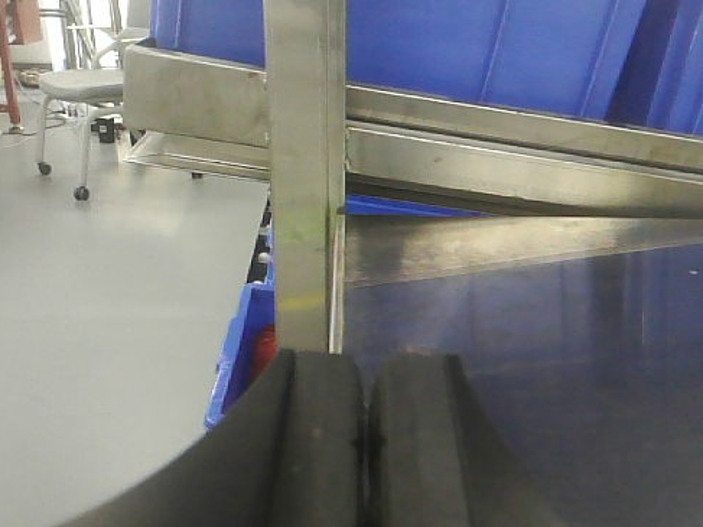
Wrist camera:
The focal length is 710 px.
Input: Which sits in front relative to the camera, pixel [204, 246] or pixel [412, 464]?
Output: pixel [412, 464]
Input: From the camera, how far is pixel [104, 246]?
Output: 231.1cm
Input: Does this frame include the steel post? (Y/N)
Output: Y
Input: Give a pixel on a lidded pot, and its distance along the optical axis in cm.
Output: can't see any lidded pot
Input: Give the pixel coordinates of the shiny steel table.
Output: [598, 396]
